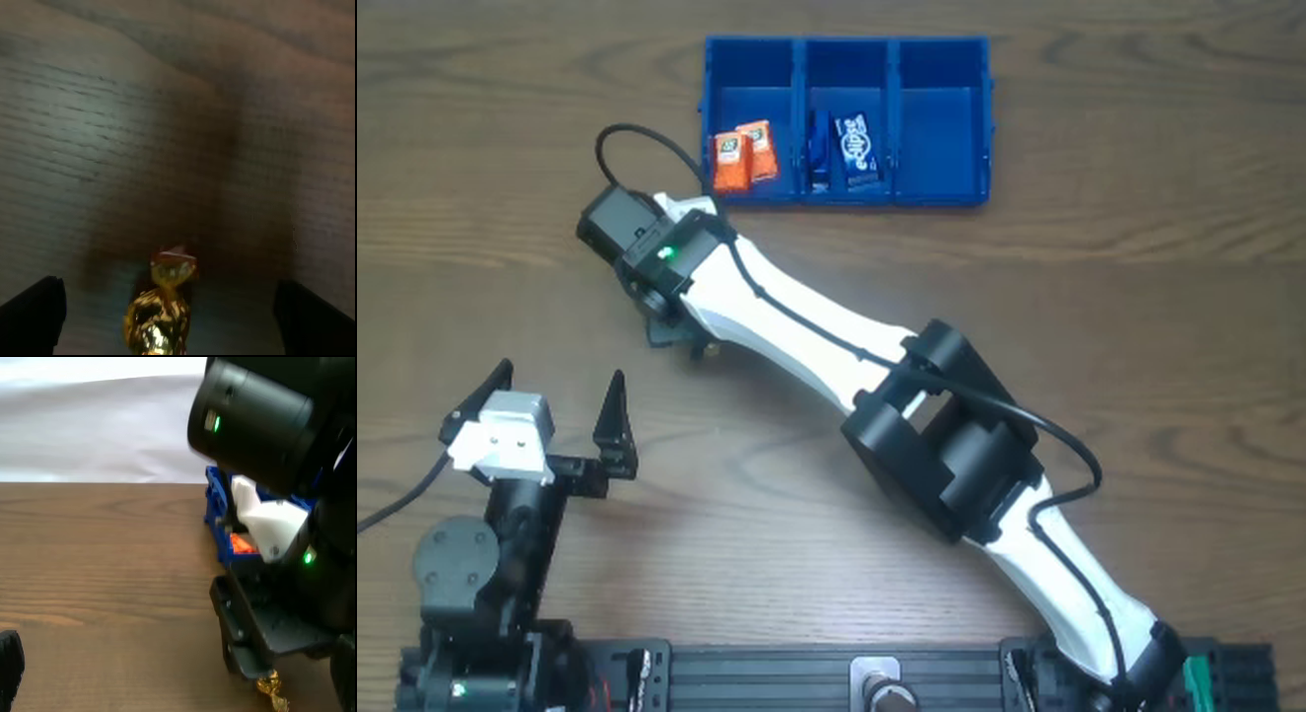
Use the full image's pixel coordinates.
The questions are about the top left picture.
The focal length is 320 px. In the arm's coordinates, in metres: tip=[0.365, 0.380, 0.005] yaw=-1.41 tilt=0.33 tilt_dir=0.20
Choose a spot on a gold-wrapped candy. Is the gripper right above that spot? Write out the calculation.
Gold-wrapped candy: at (160, 306)
Where the gripper would land: (174, 279)
Offset right in the picture ~ -0.004 m
Offset up in the picture ~ -0.007 m
Picture right, in the arm's axes = (cos(yaw), sin(yaw)) = (cos(-1.41), sin(-1.41)) = (0.160, -0.987)
Picture up, in the arm's axes = (-sin(yaw), cos(yaw)) = (0.987, 0.160)
Move = offset right * picture right + offset up * picture up = -0.004 * (0.160, -0.987) + (-0.007) * (0.987, 0.160) = (-0.008, 0.003) m
Target = tip + move = (0.365, 0.380) + (-0.008, 0.003) = (0.357, 0.383) m
Length of the move = sqrt((-0.008)**2 + 0.003**2) = 0.009 m
Lined up (within 0.02 m)? 0.009 < 0.02, so yes
